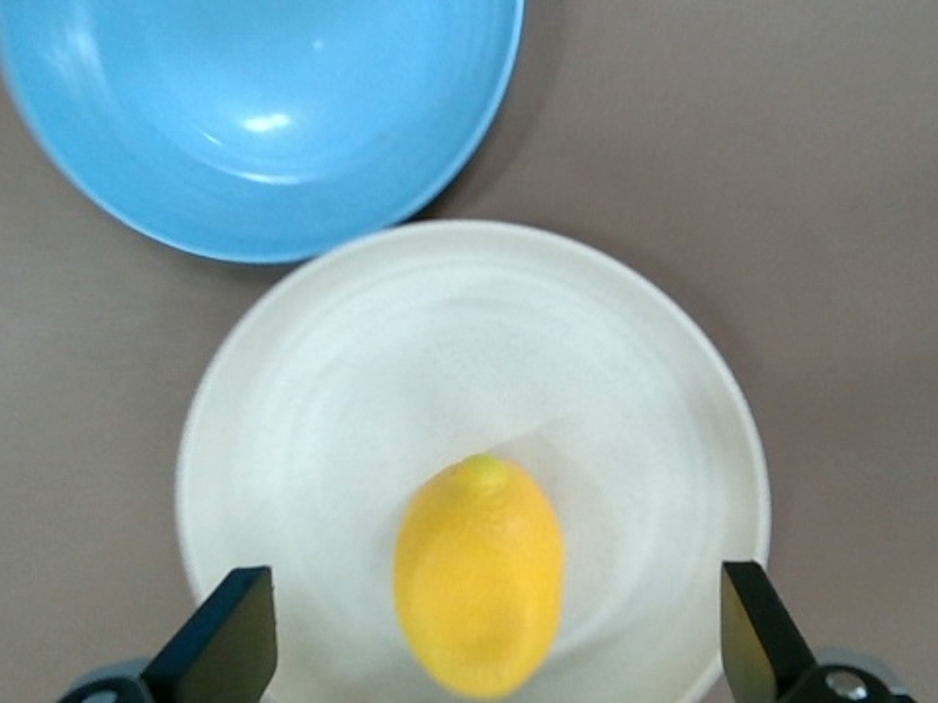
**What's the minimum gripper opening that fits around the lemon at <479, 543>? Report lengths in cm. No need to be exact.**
The lemon at <479, 543>: about 6 centimetres.

